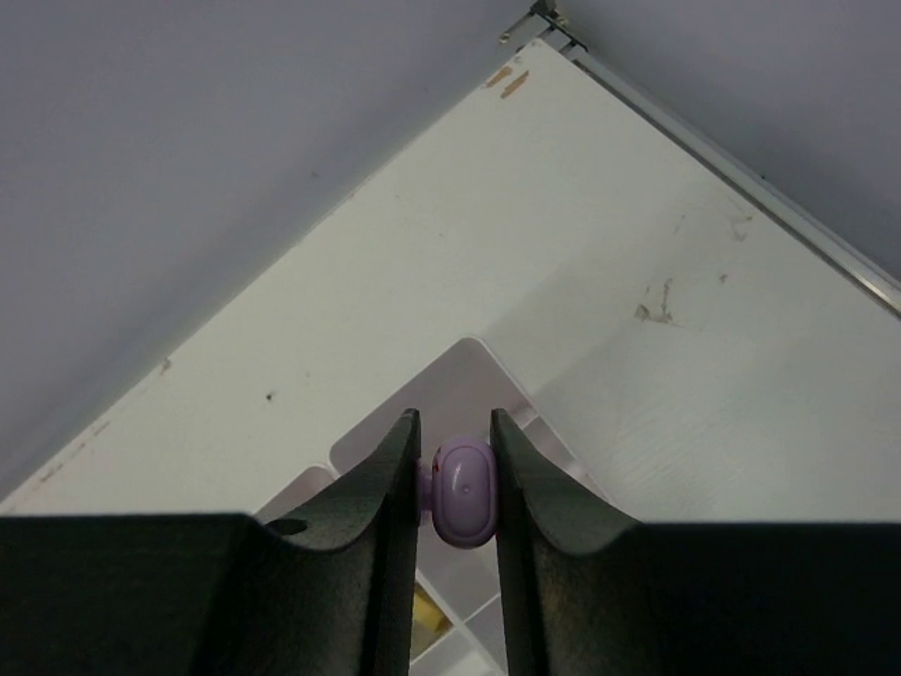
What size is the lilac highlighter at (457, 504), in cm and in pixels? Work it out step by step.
Actual span ~ 2.2 cm
Edge pixels: (457, 438), (457, 547)
Apparent span = 547 - 438 = 109 px
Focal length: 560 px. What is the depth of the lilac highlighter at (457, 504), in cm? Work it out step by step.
Depth = focal length * actual span / apparent span = 560 * 2.2 / 109 = 11.3 cm
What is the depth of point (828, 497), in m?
0.31
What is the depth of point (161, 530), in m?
0.03
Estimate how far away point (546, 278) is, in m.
0.41
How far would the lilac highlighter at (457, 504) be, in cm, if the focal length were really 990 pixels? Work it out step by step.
Depth = focal length * actual span / apparent span = 990 * 2.2 / 109 = 20.0 cm
